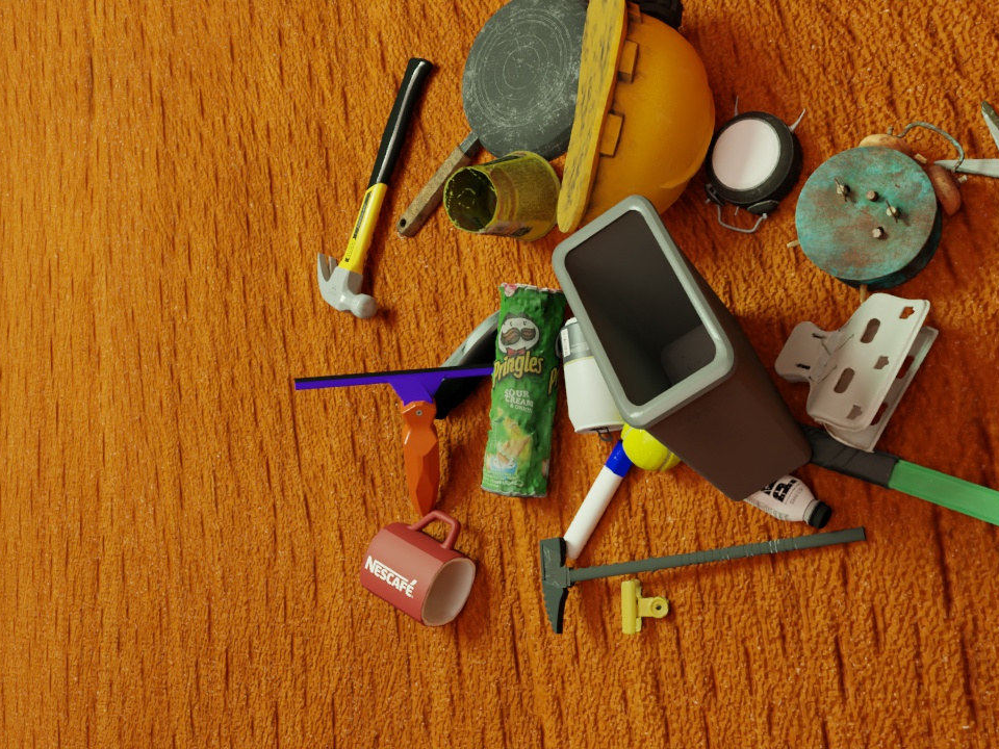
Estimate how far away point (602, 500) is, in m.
0.971
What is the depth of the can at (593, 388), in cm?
97.3
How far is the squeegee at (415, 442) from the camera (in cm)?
105.7
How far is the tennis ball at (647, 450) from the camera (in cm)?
93.2
